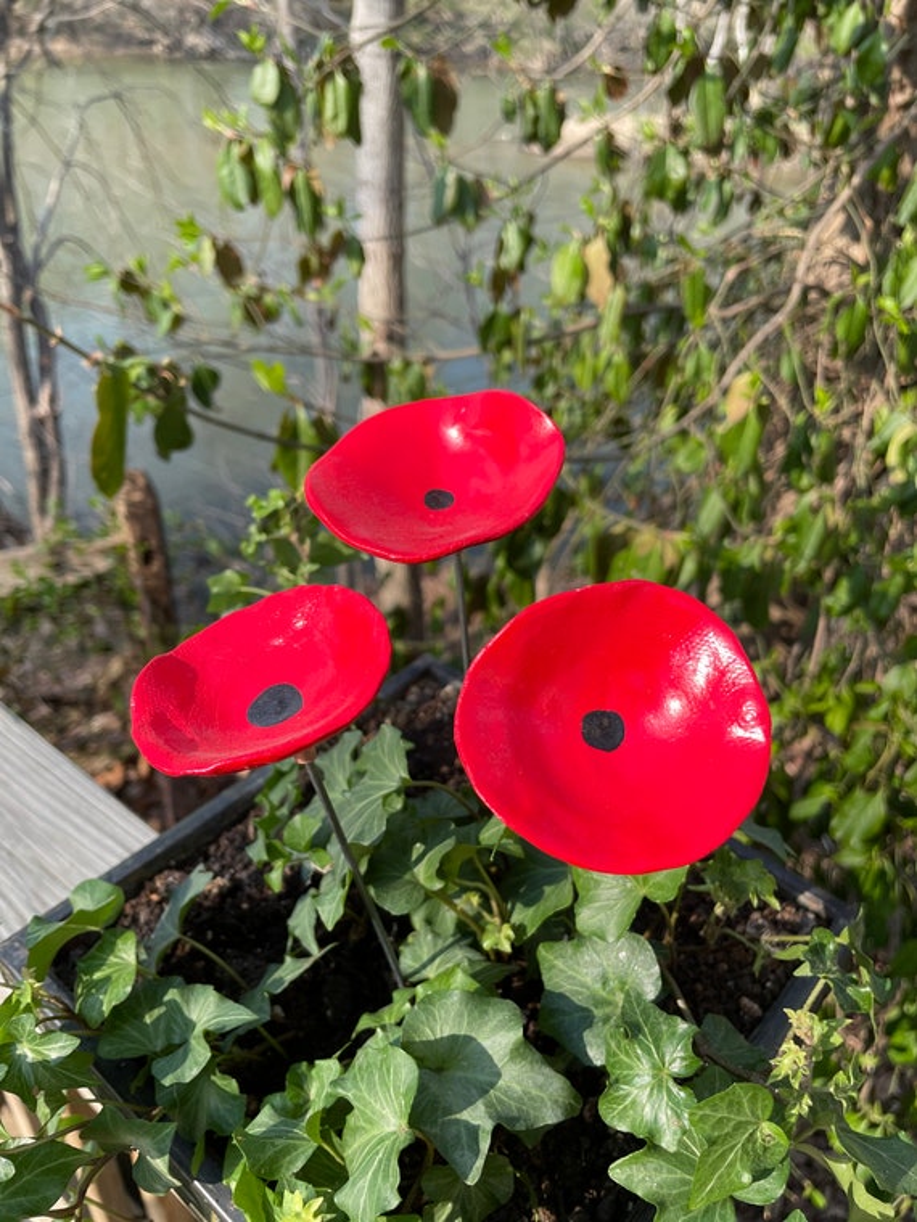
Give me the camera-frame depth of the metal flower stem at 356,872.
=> approximately 427mm
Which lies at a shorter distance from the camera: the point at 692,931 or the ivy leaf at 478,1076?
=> the ivy leaf at 478,1076
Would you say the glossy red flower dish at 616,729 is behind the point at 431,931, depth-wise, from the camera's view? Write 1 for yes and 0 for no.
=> 0
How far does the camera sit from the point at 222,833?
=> approximately 571mm
